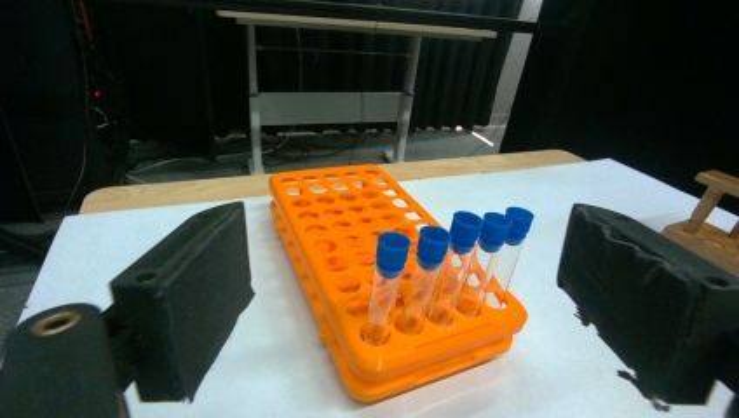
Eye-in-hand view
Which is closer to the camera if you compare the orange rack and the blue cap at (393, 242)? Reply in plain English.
Between the blue cap at (393, 242) and the orange rack, the nearer to the camera turns out to be the blue cap.
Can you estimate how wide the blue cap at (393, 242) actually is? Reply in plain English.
For the blue cap at (393, 242), the width is 0.6 inches.
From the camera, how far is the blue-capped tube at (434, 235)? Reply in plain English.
The scene depth at the blue-capped tube at (434, 235) is 7.8 inches.
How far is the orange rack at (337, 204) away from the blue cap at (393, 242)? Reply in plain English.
The real-world distance between the orange rack at (337, 204) and the blue cap at (393, 242) is approximately 6.3 inches.
